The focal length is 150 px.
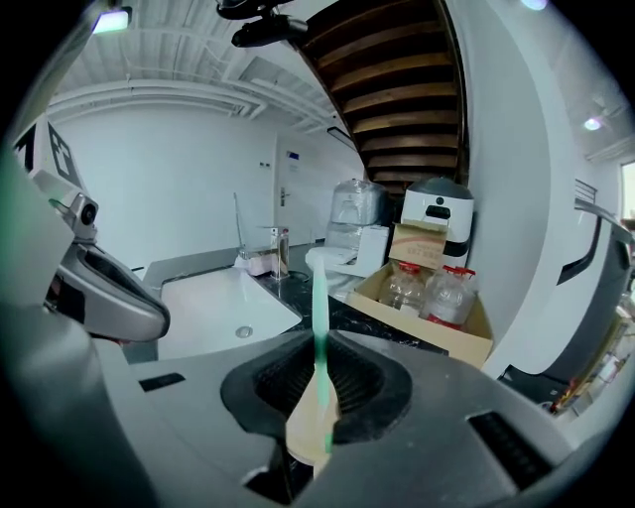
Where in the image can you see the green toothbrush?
(318, 298)

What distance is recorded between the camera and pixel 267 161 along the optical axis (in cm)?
227.4

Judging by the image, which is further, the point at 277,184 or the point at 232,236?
the point at 277,184

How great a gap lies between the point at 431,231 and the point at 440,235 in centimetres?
5.6

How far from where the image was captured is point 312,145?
9.028 ft

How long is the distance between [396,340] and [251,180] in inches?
106.73

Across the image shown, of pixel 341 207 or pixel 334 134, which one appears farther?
pixel 334 134

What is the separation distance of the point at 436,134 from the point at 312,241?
300.0cm

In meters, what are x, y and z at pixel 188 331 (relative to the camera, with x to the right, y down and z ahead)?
(-0.286, 0.168, 0.242)

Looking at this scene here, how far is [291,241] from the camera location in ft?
10.29

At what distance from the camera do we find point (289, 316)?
1.135ft

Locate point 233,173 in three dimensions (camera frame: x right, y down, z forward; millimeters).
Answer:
(-1326, -1269, 1968)

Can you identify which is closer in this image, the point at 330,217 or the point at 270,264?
the point at 270,264

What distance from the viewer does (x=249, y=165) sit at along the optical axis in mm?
2093

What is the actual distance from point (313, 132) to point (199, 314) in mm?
3599

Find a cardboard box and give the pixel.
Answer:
[427,317]

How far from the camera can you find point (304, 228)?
3278 millimetres

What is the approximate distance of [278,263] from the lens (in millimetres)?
478

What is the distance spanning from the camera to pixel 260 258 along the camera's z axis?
0.50 m
